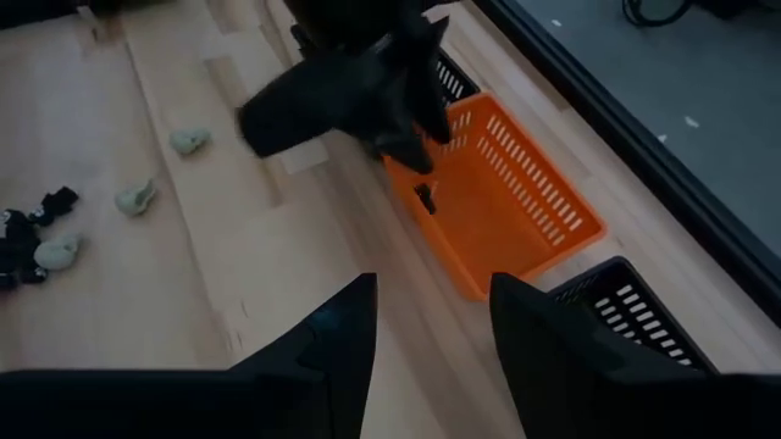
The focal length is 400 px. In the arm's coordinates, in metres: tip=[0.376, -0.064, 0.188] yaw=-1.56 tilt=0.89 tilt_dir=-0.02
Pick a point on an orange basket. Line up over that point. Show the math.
Orange basket: at (510, 221)
Going straight down, the gripper lands at: (396, 389)
Error right in the picture ≈ 0.098 m
Error up in the picture ≈ 0.136 m
Picture right, in the arm's axes = (cos(yaw), sin(yaw)) = (cos(-1.56), sin(-1.56)) = (0.011, -1.000)
Picture up, in the arm's axes = (-sin(yaw), cos(yaw)) = (1.000, 0.011)
Move = error right × picture right + error up × picture up = 0.098 × (0.011, -1.000) + 0.136 × (1.000, 0.011) = (0.137, -0.097) m
New position = tip + move = (0.376, -0.064) + (0.137, -0.097) = (0.513, -0.161) m
Distance to move = √(0.137² + (-0.097)²) = 0.168 m
Lined up already (within 0.02 m)? 0.168 ≥ 0.02, so no
